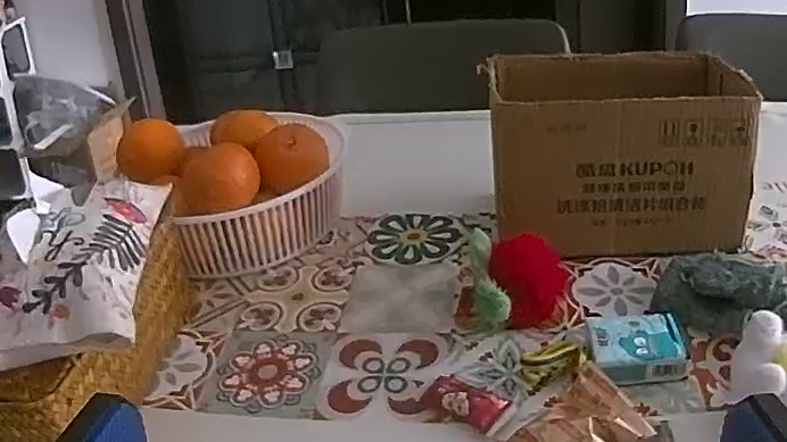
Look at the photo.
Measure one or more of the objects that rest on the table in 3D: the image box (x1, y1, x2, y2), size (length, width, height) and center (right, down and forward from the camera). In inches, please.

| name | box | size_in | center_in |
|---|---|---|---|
| red snack packet | [421, 376, 512, 434] | [2.3, 0.9, 0.7] | [1.8, 5.1, 18.5] |

